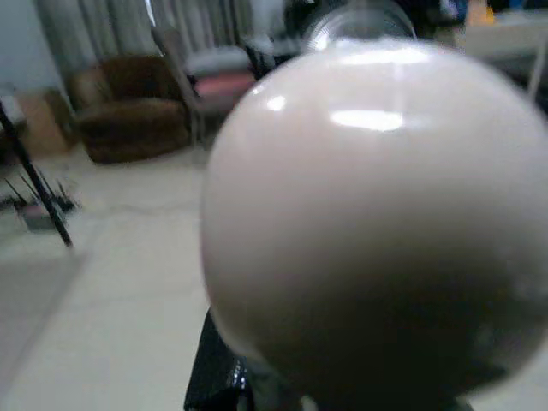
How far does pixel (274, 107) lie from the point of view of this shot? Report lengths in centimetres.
about 6.8 cm
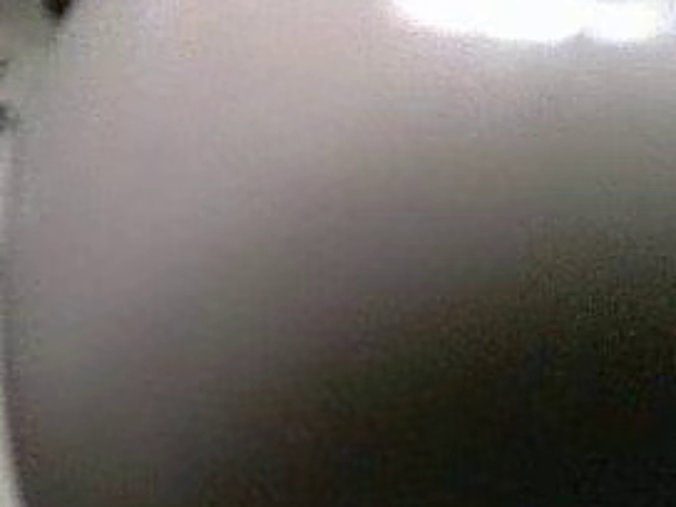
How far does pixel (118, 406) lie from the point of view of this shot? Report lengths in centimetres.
about 6.7 cm
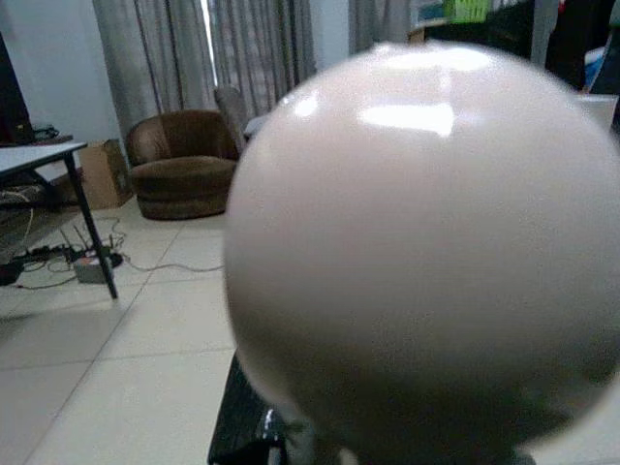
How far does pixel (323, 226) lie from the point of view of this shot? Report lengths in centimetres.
about 6.1 cm
